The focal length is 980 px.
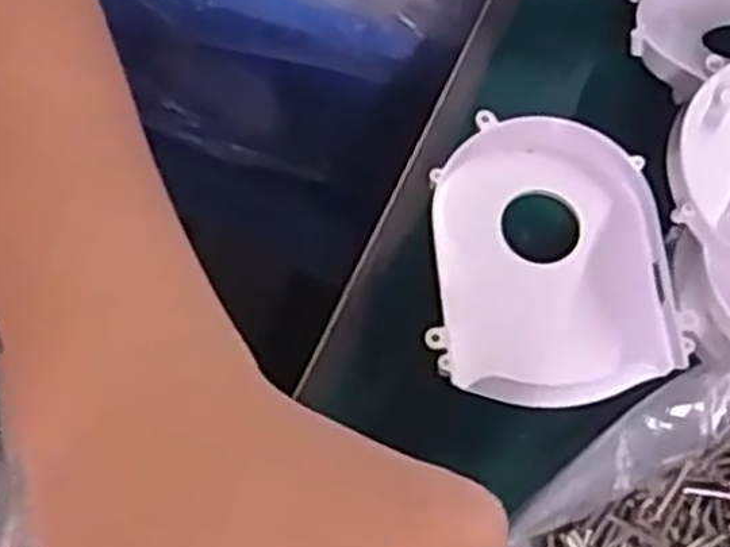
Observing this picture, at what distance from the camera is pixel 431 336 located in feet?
0.889

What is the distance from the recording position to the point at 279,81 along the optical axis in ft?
1.723

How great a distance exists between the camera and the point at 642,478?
27.5 cm

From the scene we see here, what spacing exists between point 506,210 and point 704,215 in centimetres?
5.9

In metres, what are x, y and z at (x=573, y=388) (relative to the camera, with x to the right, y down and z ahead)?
(0.059, 0.032, 0.278)

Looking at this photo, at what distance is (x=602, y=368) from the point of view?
0.279 meters

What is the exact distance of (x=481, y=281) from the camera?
289mm

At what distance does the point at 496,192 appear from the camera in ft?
0.968

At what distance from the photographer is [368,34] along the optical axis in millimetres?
494

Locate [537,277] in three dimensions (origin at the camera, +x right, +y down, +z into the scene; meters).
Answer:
(0.051, 0.001, 0.289)

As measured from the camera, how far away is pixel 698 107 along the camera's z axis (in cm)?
26.4

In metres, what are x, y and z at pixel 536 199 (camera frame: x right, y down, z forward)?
(0.052, -0.023, 0.295)

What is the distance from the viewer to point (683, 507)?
27.7 centimetres
